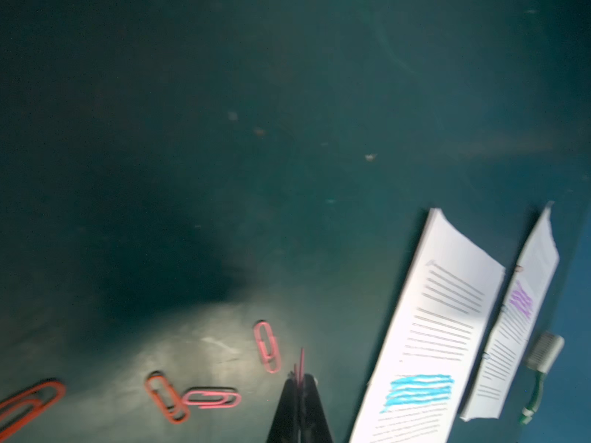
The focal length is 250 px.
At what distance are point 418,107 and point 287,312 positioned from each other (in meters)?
0.147

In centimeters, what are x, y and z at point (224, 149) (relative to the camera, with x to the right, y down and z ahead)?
(-2.9, -2.7, 10.4)

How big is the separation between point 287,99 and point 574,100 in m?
0.452

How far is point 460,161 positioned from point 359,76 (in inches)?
4.93

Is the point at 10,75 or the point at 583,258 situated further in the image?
the point at 583,258

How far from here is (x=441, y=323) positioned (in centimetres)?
23.3

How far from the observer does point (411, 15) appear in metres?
0.150

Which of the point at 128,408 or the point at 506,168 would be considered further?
the point at 506,168

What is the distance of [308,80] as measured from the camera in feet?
0.394

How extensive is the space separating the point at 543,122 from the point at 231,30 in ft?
1.211

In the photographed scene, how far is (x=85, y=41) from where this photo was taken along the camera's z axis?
3.11 inches

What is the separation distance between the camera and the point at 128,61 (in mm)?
85

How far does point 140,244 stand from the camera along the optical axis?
9.2cm

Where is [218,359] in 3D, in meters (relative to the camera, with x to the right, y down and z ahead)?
(-0.037, 0.062, 0.114)

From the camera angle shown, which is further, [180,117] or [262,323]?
[262,323]

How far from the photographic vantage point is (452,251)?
223 mm

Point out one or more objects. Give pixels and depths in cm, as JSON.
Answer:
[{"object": "pink paperclip", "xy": [301, 364], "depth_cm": 14.3}, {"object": "mat", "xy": [294, 154], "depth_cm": 12.2}]

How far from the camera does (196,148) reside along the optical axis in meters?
0.098
